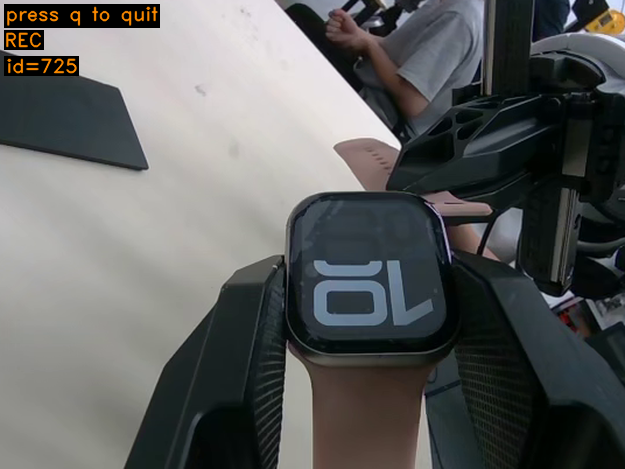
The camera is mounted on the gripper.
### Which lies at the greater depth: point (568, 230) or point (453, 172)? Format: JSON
{"result": "point (568, 230)"}

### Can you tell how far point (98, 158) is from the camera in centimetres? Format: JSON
{"result_cm": 22.5}

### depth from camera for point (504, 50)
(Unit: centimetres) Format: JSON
{"result_cm": 14.8}

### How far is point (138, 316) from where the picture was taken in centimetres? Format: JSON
{"result_cm": 19.0}

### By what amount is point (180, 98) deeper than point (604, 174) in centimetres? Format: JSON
{"result_cm": 18.4}

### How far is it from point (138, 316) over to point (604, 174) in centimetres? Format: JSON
{"result_cm": 17.9}

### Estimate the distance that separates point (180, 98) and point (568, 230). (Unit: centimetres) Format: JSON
{"result_cm": 26.5}

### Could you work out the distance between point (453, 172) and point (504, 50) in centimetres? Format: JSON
{"result_cm": 6.3}

